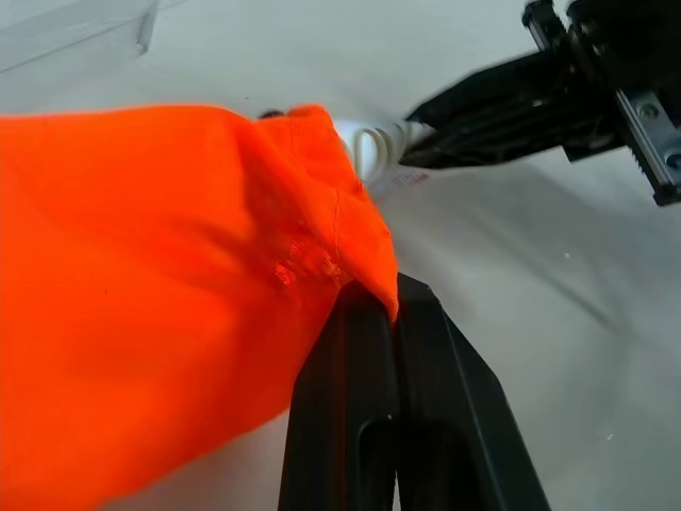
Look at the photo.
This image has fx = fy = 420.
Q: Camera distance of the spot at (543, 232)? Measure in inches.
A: Its depth is about 8.8 in.
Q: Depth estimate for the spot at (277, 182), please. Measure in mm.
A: Around 102 mm.
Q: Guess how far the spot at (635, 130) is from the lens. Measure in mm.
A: 142 mm.
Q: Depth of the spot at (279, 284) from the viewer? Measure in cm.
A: The depth is 10.7 cm.
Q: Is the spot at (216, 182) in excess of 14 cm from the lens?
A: No
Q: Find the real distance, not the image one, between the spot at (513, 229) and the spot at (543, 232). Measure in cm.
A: That's roughly 1.9 cm.
